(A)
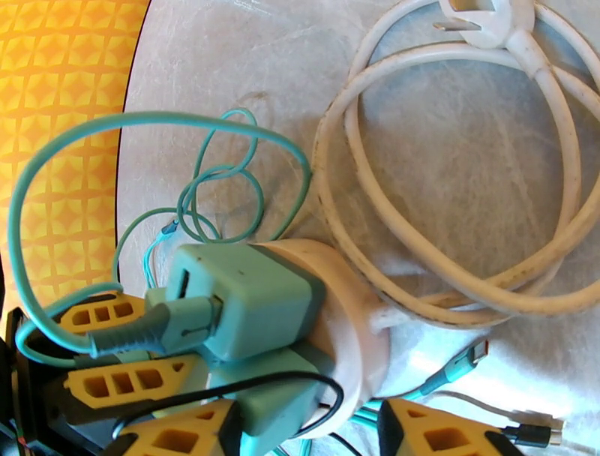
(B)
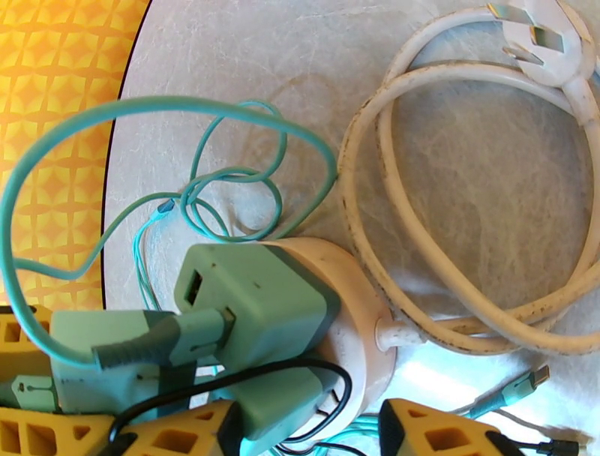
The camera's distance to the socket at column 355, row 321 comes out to 11cm.
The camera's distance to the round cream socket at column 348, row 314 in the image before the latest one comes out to 11cm.
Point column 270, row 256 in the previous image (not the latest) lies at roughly 12cm from the camera.
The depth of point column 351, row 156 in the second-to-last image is 13cm.
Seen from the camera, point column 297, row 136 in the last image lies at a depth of 16cm.
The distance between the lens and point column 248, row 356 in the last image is 9cm.
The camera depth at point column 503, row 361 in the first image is 10cm.
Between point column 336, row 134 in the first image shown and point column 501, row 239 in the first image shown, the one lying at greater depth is point column 336, row 134 in the first image shown.
